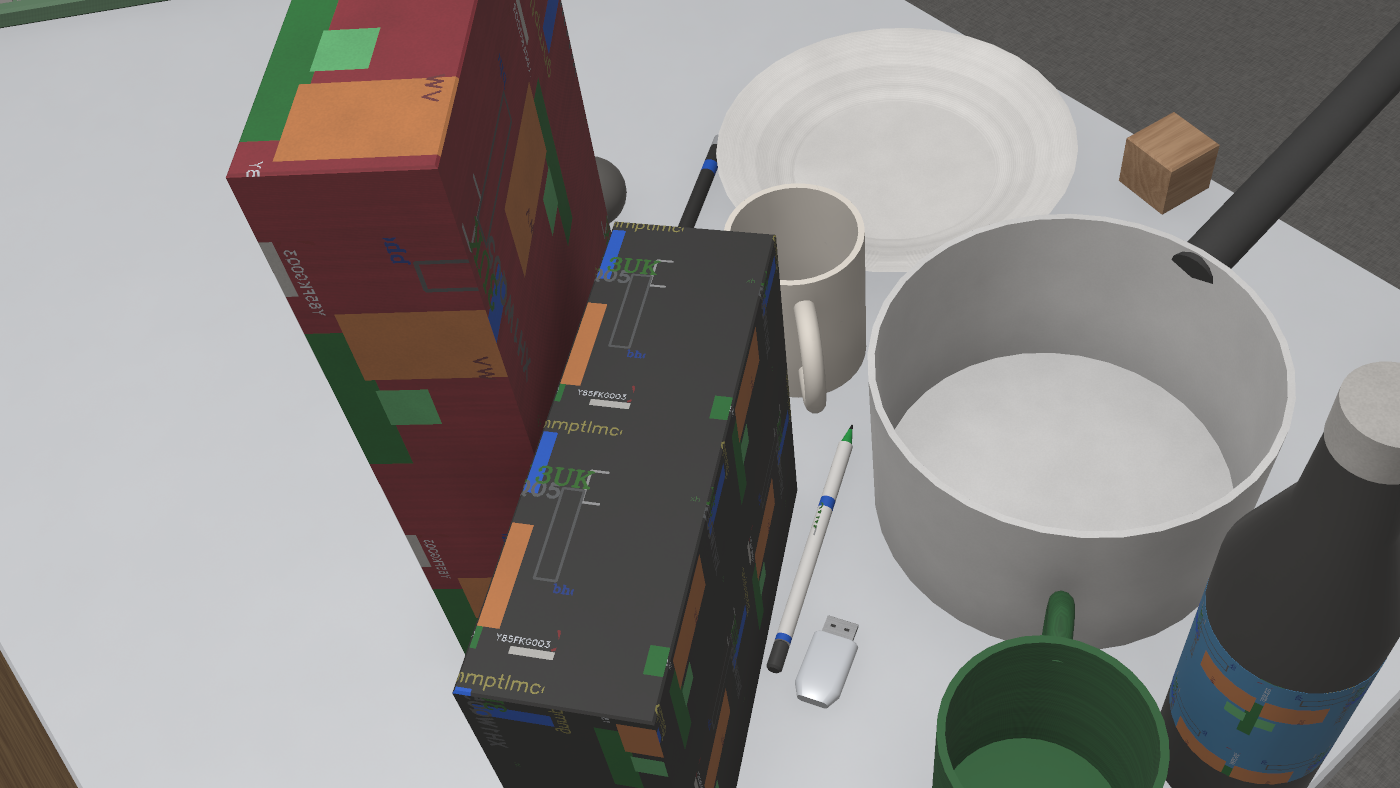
Query: Can you tell how far the point at [726, 367] is from the camera? Give it in centimetres.
Result: 48.7 cm
Query: What's farther from the viewpoint: the box at [645, 528] or the block at [1168, 162]?
Result: the block
Query: Distance from camera: which is greater, the mug at [820, 301] or the point at [1370, 383]?
Result: the mug at [820, 301]
Query: How far does the camera sit from the point at [971, 263]? Give it in centimetres.
Result: 63.4 cm
